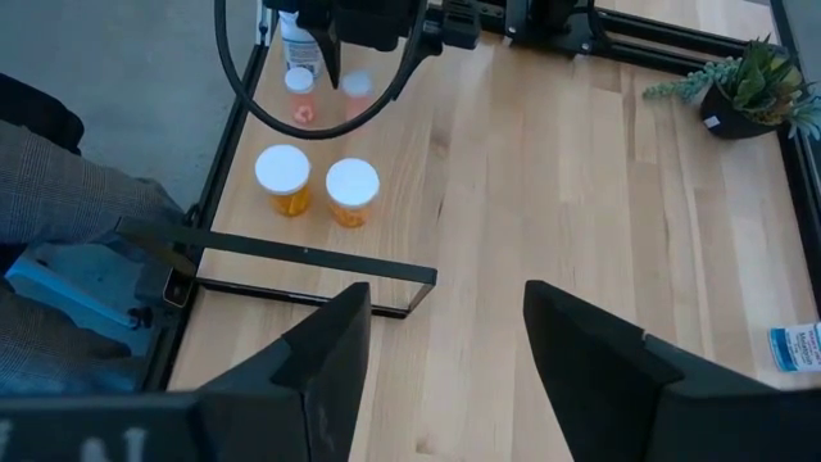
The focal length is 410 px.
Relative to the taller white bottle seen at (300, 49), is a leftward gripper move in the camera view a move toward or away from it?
toward
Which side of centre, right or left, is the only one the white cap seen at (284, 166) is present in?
left
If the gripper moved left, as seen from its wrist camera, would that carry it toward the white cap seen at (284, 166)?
yes
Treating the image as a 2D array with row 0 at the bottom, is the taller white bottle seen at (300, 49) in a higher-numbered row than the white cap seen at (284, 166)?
yes
